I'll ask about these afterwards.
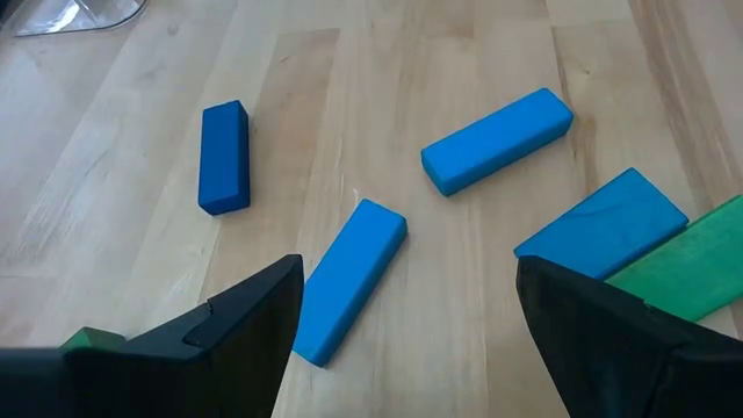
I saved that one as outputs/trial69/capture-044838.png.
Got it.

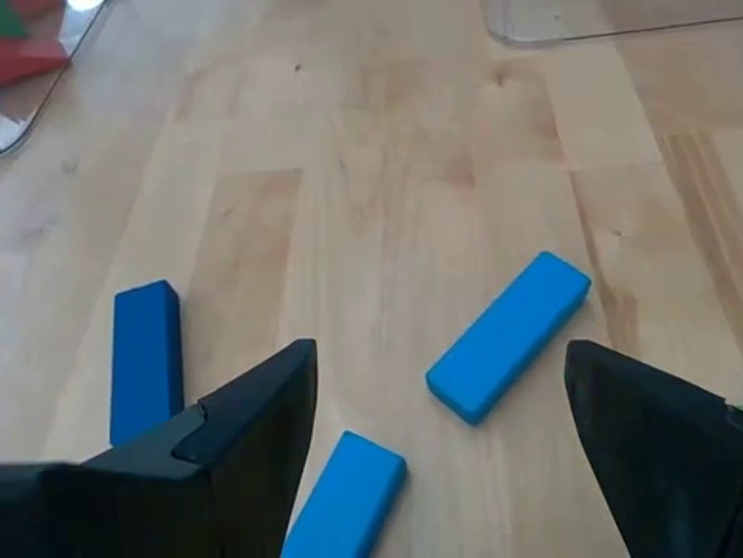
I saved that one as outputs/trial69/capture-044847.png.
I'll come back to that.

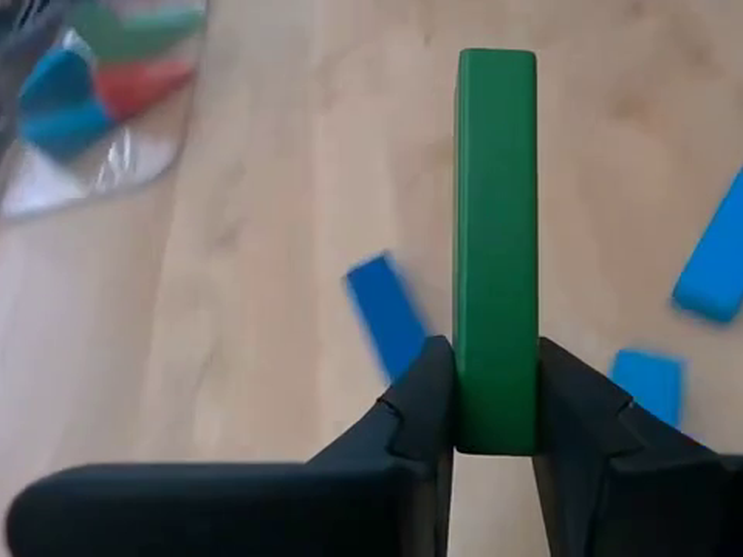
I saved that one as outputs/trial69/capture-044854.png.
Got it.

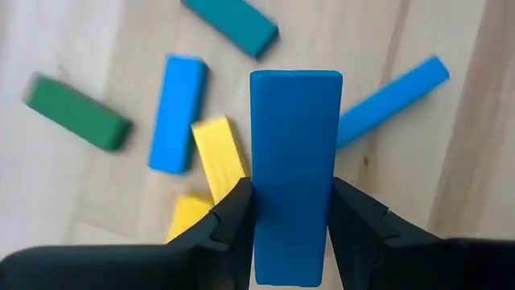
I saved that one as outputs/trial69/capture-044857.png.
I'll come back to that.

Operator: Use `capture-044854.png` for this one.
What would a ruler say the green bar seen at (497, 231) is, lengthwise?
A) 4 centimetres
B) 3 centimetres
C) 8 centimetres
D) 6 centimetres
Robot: C) 8 centimetres
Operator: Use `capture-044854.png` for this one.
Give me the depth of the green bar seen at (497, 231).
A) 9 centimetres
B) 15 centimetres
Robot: A) 9 centimetres
